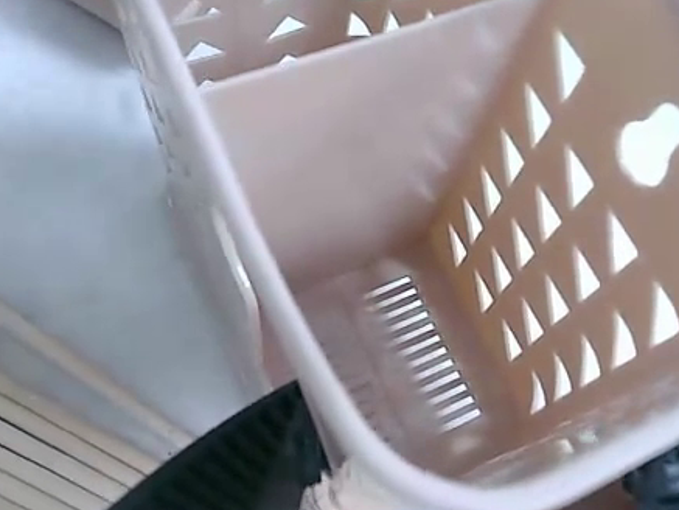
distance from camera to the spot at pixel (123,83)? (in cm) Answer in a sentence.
The camera sees the spot at pixel (123,83) at a depth of 27.9 cm.
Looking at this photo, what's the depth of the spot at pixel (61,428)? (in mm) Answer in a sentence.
The z-distance from the camera to the spot at pixel (61,428) is 214 mm.
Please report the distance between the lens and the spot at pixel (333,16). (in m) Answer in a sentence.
The spot at pixel (333,16) appears at a camera distance of 0.216 m.
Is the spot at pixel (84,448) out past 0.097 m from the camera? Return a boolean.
true
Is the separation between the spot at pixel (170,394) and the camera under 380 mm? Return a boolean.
true
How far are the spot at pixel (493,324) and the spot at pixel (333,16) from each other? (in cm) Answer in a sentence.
Measured in 3D, the distance from the spot at pixel (493,324) to the spot at pixel (333,16) is 11.2 cm.
